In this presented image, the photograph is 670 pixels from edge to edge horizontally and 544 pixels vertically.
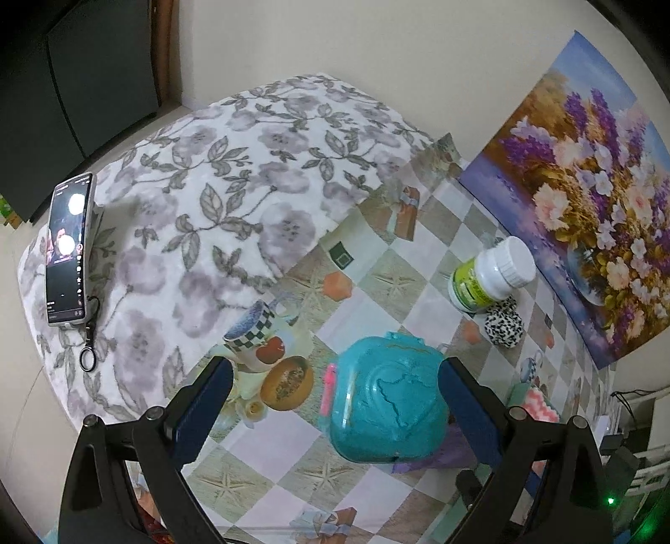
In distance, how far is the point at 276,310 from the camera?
22.8 centimetres

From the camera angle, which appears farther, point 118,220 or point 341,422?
point 118,220

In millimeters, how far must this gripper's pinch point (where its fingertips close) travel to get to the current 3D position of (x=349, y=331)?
114

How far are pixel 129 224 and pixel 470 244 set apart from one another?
17.58 inches

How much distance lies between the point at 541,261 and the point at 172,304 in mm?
557

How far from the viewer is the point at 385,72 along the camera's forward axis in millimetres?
378

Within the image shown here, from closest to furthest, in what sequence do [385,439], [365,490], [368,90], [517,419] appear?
[517,419]
[385,439]
[365,490]
[368,90]

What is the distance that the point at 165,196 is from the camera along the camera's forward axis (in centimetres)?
24.2

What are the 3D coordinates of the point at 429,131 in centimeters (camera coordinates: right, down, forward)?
(19.1, -31.2, 41.9)

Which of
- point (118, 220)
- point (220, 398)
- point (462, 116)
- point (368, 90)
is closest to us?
point (220, 398)

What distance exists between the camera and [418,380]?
150mm

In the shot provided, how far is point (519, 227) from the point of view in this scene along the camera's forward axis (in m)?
0.355

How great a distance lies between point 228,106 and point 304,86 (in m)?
0.163

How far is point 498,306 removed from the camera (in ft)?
0.923

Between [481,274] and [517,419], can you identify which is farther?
[481,274]

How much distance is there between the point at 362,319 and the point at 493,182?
0.328 meters

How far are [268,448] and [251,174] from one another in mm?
295

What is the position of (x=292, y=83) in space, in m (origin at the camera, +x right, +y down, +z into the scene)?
(-0.081, -0.402, 0.384)

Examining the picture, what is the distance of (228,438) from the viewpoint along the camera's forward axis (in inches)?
6.96

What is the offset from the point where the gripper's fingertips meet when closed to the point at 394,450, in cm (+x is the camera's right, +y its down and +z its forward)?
(3.7, 6.5, 0.0)

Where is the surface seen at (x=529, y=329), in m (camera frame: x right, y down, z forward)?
(0.301, 0.065, 0.309)

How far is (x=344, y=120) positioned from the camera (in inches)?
14.39

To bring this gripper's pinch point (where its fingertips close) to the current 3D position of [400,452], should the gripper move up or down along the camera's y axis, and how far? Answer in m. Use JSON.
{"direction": "down", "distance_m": 0.067}

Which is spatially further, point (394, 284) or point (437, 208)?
point (437, 208)

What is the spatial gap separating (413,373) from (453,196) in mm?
322

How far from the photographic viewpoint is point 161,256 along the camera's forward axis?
219 mm

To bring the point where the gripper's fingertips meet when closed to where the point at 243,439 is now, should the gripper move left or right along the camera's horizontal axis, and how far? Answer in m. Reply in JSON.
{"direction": "left", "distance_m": 0.077}
